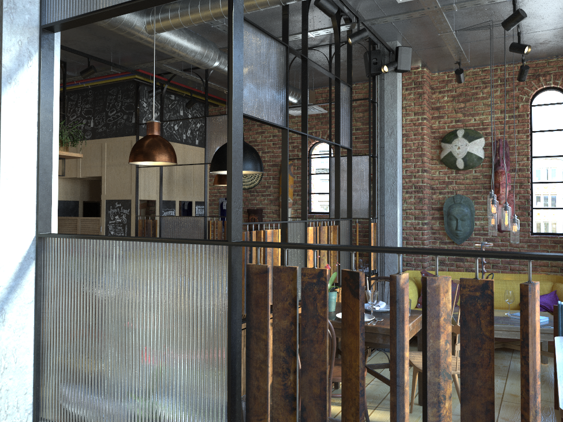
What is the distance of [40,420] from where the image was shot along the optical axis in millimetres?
1559

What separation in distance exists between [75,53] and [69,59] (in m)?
0.85

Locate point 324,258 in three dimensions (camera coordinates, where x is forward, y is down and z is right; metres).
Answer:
(4.28, 0.40, 0.35)

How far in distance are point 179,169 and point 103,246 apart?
6.36m

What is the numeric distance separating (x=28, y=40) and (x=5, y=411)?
113 centimetres

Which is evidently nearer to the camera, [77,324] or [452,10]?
[77,324]

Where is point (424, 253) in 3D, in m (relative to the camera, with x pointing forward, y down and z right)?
(1.03, 0.08, 0.28)

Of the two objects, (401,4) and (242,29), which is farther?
(401,4)

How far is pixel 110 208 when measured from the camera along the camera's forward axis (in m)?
7.03

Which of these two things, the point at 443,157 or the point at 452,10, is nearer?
the point at 452,10

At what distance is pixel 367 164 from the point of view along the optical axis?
541 centimetres

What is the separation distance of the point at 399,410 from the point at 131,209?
6.22m

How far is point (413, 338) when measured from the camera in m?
6.20

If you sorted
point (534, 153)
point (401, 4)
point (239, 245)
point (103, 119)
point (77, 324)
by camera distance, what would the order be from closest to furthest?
point (239, 245)
point (77, 324)
point (401, 4)
point (534, 153)
point (103, 119)

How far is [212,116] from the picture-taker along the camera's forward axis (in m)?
6.26

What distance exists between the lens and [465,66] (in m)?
6.56

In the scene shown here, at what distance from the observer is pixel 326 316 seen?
115cm

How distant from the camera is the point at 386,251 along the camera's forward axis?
3.50 feet

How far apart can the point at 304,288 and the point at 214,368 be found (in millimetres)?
324

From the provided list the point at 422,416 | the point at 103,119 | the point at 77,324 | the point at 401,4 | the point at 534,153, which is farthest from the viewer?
the point at 103,119

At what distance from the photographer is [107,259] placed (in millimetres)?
1433

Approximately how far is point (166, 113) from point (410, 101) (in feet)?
11.3

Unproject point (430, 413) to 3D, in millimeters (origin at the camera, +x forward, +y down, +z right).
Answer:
(1035, 394, 290)
